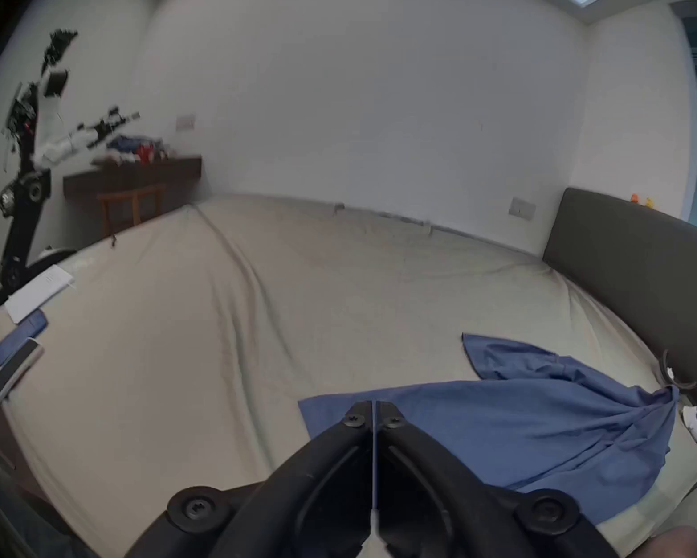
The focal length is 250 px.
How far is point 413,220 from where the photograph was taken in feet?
4.405

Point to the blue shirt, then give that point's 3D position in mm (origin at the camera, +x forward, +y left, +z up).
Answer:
(525,431), at (233, -226, -198)

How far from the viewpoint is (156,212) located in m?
1.242

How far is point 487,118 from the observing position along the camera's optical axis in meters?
1.048

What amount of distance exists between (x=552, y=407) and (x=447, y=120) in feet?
4.409

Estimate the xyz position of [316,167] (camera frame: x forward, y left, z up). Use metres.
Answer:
(1.305, 0.181, 0.609)

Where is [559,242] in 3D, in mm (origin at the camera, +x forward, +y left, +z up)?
(1111, -1198, 230)

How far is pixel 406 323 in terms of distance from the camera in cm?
45.3

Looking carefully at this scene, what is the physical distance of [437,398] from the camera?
0.294 m

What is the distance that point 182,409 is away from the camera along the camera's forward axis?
229 mm

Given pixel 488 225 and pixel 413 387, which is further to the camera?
pixel 488 225

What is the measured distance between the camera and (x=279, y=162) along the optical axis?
1.318 meters

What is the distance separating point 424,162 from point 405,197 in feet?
0.712

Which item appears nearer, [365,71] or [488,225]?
[365,71]

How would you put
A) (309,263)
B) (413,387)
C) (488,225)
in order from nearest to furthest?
1. (413,387)
2. (309,263)
3. (488,225)

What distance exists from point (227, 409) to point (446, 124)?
56.73 inches

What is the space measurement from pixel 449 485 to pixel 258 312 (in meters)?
0.411

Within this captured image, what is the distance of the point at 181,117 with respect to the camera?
48.50 inches
